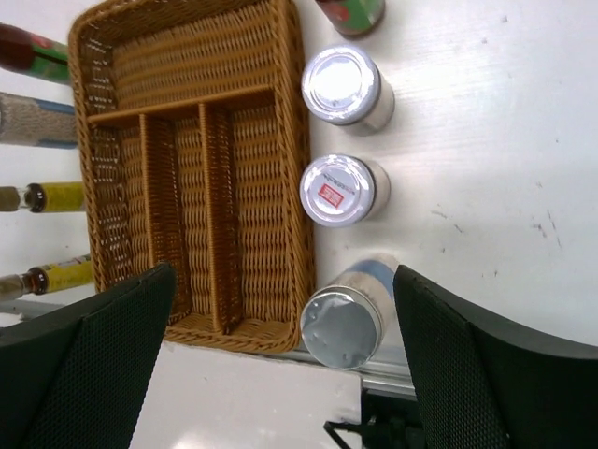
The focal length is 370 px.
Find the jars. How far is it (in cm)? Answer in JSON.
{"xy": [341, 190], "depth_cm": 29.6}
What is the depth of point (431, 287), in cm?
11.4
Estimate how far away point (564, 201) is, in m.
0.317
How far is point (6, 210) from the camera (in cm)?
40.1
